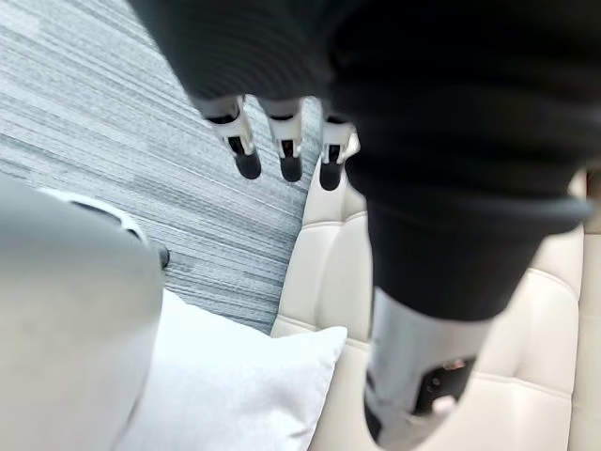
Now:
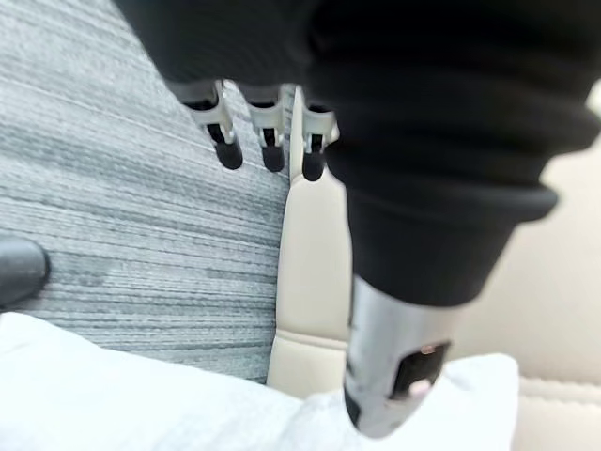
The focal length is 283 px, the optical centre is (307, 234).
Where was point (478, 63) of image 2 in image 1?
on the gripper
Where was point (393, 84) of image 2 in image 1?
on the gripper
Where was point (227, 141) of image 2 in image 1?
moved
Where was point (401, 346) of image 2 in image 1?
moved
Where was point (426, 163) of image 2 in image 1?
on the gripper
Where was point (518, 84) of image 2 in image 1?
on the gripper
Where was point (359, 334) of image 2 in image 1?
moved
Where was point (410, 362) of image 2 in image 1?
on the gripper
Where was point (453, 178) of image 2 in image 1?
on the gripper
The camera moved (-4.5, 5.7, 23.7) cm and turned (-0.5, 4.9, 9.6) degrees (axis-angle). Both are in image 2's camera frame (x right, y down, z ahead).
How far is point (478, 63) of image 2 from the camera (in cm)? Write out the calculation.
In image 1: it moves with the camera, so can't triangulate
Depth by eye: about 3.1 cm
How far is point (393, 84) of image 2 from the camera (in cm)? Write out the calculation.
In image 1: it moves with the camera, so can't triangulate
Depth by eye: about 3.6 cm
